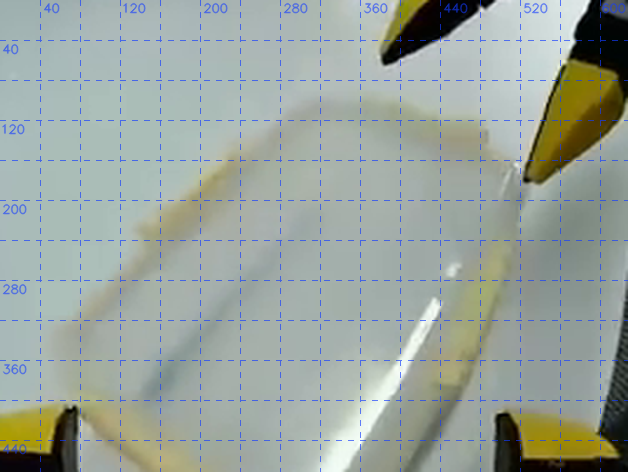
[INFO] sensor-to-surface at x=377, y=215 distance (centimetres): 26.9
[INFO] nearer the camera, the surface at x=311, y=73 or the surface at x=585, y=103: surface at x=585, y=103
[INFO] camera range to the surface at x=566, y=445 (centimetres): 8.9
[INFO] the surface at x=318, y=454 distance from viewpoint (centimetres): 18.1
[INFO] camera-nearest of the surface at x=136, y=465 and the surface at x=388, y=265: surface at x=136, y=465
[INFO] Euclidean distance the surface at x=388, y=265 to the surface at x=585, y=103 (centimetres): 13.1
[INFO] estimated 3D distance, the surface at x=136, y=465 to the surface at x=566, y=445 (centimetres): 15.6
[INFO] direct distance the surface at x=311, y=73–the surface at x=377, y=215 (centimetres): 16.2
